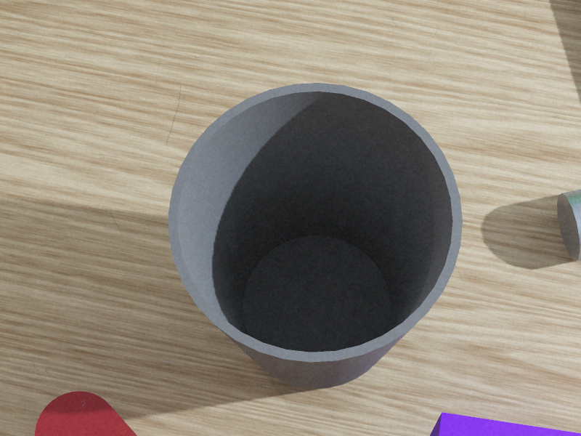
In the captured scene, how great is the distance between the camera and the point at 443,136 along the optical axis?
0.516m

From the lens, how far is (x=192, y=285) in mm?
382

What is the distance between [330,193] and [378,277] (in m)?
0.047

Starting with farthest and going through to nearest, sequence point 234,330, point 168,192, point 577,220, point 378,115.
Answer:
point 168,192 → point 577,220 → point 378,115 → point 234,330

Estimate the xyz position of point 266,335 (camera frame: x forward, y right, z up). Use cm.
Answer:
(48.7, -0.9, -4.5)

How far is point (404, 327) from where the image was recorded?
0.377 metres

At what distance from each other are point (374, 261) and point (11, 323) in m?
0.144

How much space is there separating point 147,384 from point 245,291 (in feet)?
0.170

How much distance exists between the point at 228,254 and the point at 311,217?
42 mm

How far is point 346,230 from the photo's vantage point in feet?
1.605

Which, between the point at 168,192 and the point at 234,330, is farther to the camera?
the point at 168,192

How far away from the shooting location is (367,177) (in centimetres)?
44.4

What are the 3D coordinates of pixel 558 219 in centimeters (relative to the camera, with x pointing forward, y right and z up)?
(50.0, 10.6, 0.0)

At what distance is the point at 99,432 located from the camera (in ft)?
1.374

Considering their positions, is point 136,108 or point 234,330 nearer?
point 234,330

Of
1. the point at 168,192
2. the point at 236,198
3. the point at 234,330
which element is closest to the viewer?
the point at 234,330

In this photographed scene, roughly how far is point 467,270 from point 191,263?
0.464 feet

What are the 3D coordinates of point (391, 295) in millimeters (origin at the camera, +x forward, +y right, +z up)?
(487, 39, -30)

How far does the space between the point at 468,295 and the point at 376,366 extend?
0.046 metres

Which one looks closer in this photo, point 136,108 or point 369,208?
point 369,208

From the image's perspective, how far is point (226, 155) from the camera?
16.30 inches

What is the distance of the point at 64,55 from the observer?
531 mm

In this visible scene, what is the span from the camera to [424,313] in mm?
378
